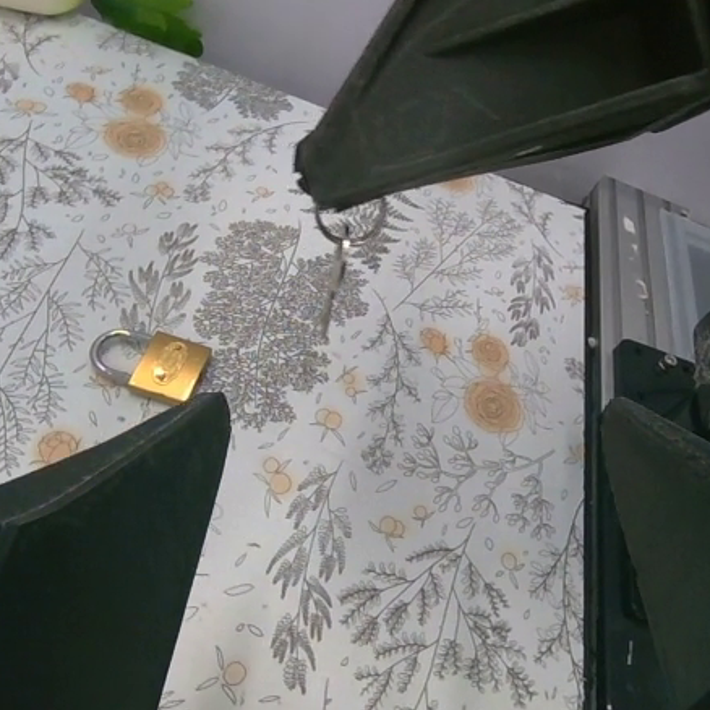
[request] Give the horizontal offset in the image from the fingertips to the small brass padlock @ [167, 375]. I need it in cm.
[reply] Roughly 13.1 centimetres left.
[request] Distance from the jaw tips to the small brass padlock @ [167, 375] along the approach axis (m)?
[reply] That'd be 0.112 metres.
